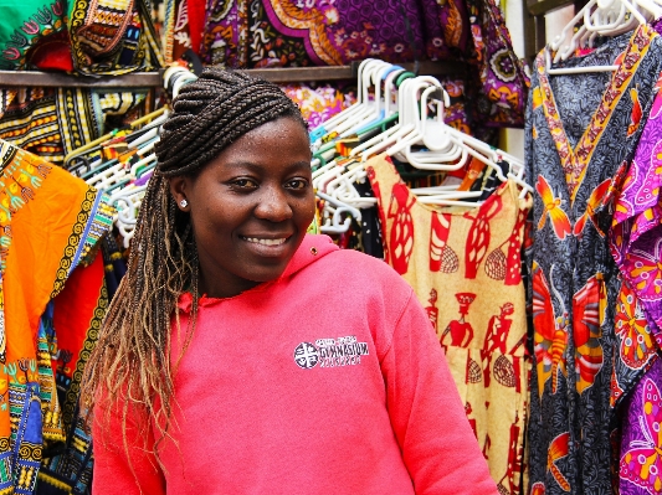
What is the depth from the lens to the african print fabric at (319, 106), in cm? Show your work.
Edge pixels: (282, 88), (355, 88)
Actual span parallel to the image plane: about 18.7 cm
Span in pixels = 355 - 282 = 73 px
Focal length: about 810 px
Depth = focal length * actual span / span in pixels = 810 * 18.7 / 73 = 207.5 cm
